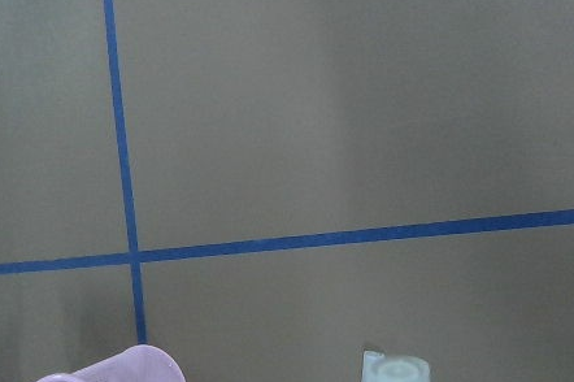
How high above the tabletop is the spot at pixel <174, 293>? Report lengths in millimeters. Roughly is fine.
0
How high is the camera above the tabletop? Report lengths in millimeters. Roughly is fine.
444
